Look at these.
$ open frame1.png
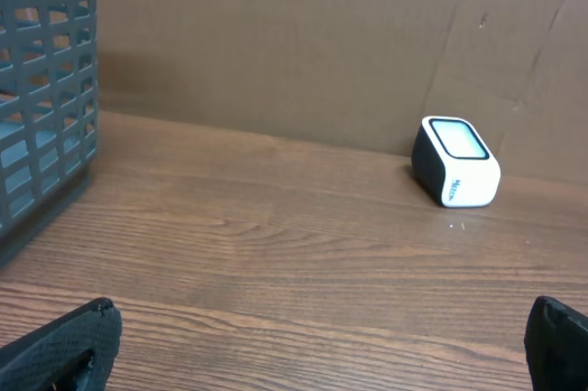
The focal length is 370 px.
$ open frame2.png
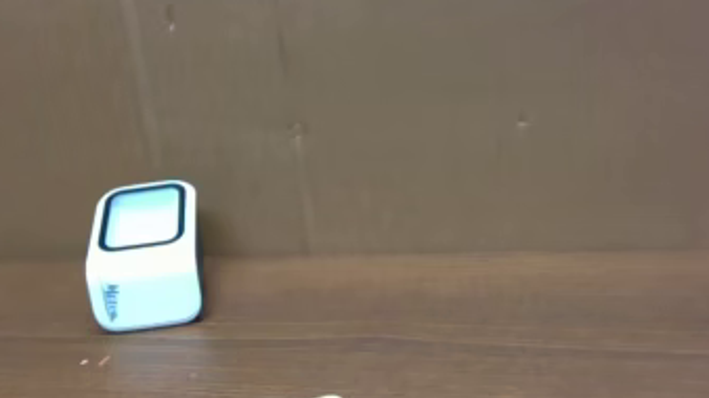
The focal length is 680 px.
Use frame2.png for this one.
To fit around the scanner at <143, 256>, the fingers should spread 0.089 m.
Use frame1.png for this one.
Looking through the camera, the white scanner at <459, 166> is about 0.476 m away.
